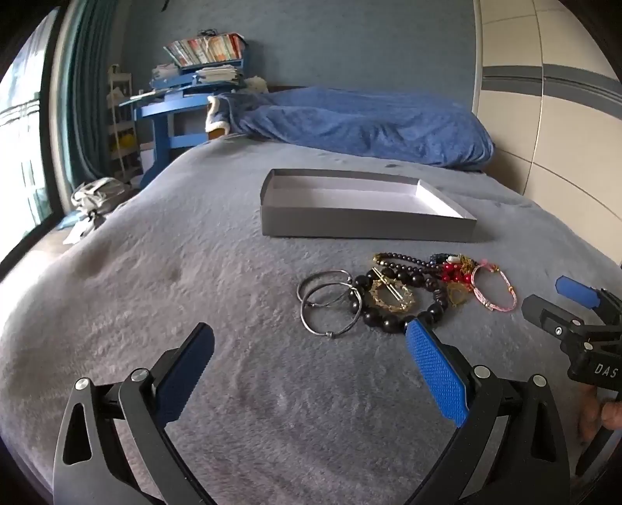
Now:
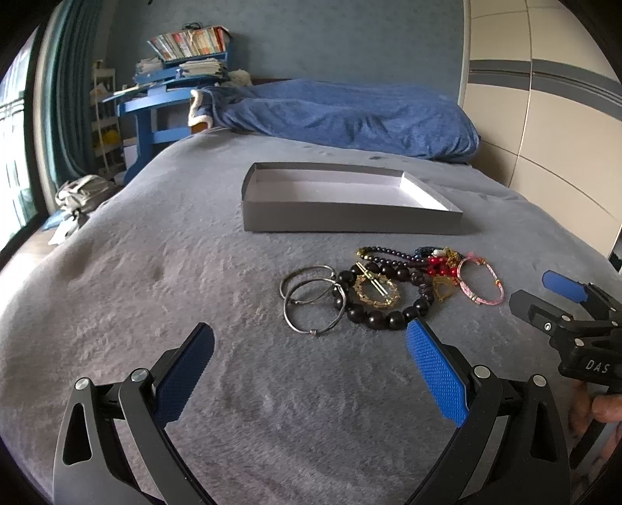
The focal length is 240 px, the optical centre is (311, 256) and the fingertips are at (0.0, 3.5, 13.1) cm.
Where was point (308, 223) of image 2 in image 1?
[325, 229]
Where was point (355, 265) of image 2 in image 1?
[372, 271]
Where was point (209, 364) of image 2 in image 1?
[220, 364]
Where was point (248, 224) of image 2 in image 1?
[267, 228]
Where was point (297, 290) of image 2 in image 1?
[313, 293]
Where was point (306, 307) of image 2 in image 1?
[323, 310]
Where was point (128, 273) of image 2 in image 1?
[144, 274]
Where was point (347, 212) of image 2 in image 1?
[363, 218]
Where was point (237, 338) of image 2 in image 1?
[254, 338]
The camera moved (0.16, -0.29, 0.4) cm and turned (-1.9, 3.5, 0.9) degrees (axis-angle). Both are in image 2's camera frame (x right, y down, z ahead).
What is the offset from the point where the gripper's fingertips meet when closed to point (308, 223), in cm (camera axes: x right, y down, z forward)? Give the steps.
Same point in image 1: (325, 229)
Lens distortion: small
Without the rotation = (325, 229) rotated by (1.9, -3.5, -0.9) degrees = (310, 221)
Shift in x = 310 - 308 = 2 px, too small to triangulate
Depth ≈ 25.8 cm
Right of the camera = (x - centre x) · depth / focal length = (308 - 311) · 25.8 / 240 = -0.3 cm
Down from the camera = (y - centre y) · depth / focal length = (223 - 256) · 25.8 / 240 = -3.5 cm
Offset = (right, down, depth) - fingertips = (-0.3, -3.5, 25.8) - (0.0, 3.5, 13.1) = (-0.3, -7.0, 12.7) cm
If I closed now, would that point be between the fingertips? no
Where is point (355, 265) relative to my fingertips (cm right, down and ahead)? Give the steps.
Same point in image 1: (372, 271)
Lens distortion: small
Without the rotation = (372, 271) rotated by (1.9, -3.5, -0.9) degrees = (357, 262)
Shift in y = 262 - 265 = -3 px, too small to triangulate
Depth ≈ 21.0 cm
Right of the camera ≈ 4.0 cm
Down from the camera ≈ 0.8 cm
Offset = (right, down, depth) - fingertips = (4.0, 0.8, 21.0) - (0.0, 3.5, 13.1) = (4.0, -2.7, 7.9) cm
If I closed now, would that point be between the fingertips? no
